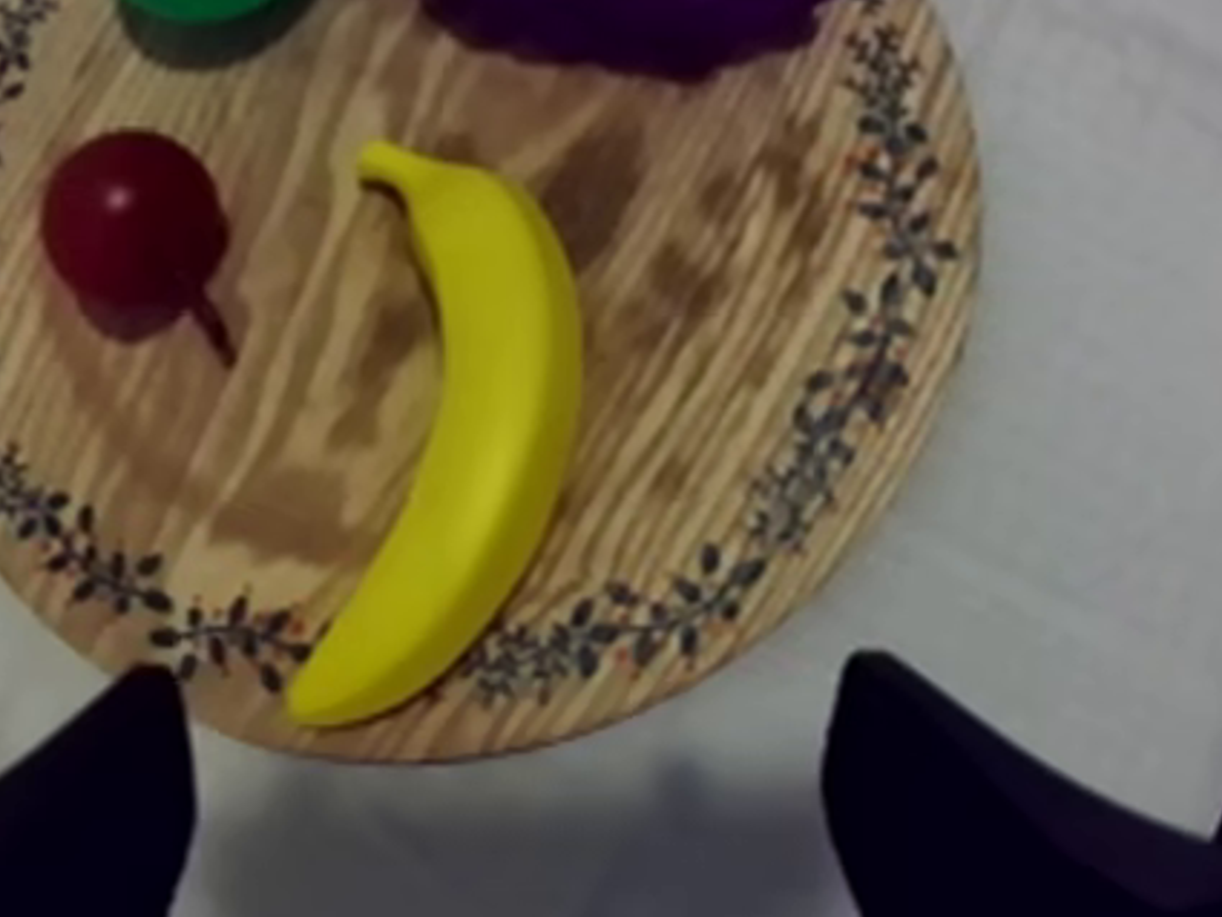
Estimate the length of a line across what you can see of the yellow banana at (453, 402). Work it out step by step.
True span ≈ 13.8 cm
Edges: (414, 696), (485, 172)
Span in the image = √((485 − 414)² + (696 − 172)²) = 529 px
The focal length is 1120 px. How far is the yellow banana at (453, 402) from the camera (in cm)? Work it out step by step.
Distance = focal length × true span / span in the image = 1120 × 13.8 / 529 = 29.2 cm
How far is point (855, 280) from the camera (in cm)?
29.0
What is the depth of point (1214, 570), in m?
0.270
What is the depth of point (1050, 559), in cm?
27.9
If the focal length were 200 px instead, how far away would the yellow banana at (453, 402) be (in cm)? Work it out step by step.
Distance = focal length × true span / span in the image = 200 × 13.8 / 529 = 5.2 cm
